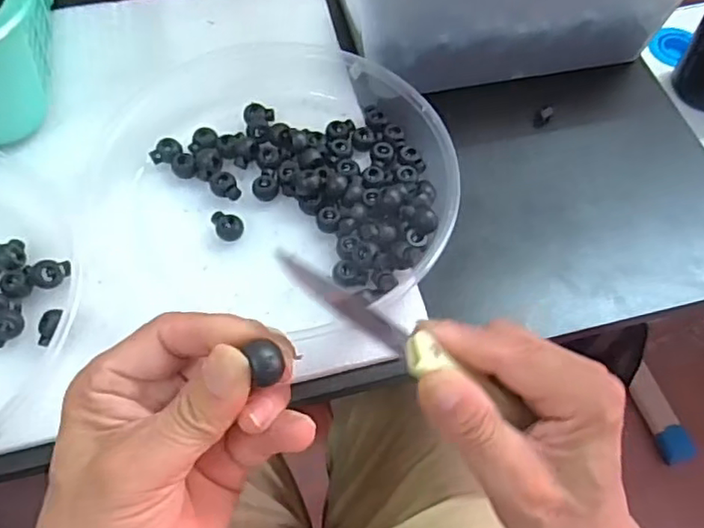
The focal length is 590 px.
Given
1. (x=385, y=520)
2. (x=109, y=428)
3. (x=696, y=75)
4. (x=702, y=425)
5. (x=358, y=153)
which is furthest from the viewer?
(x=702, y=425)

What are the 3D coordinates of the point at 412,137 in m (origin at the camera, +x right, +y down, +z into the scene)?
(0.046, -0.091, 0.431)

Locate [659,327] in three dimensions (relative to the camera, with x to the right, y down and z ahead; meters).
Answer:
(0.668, 0.139, 1.226)

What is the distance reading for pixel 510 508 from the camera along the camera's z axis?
0.761ft

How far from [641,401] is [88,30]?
1.034m

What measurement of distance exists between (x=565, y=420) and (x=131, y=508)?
0.542 feet

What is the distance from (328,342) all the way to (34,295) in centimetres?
18.3

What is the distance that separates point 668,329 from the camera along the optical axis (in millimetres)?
1222

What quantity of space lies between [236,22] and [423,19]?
0.178 metres

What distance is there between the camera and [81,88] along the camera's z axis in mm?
469

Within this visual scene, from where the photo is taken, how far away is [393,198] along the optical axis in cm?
38.7

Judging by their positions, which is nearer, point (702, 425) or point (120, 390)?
point (120, 390)

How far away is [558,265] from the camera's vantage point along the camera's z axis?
1.330ft

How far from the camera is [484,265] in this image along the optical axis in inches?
15.97

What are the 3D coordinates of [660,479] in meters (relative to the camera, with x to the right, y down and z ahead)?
(0.739, 0.515, 1.344)

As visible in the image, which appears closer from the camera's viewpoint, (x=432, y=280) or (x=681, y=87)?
(x=432, y=280)

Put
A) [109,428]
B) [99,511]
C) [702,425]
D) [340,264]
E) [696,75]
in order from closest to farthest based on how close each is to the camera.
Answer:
1. [99,511]
2. [109,428]
3. [340,264]
4. [696,75]
5. [702,425]

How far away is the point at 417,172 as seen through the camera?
41.7 cm

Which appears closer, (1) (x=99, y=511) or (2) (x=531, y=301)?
(1) (x=99, y=511)

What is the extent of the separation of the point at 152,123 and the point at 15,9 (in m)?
0.103

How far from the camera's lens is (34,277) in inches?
15.09

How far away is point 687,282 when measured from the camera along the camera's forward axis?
390 mm

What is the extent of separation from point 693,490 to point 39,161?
146.2 centimetres
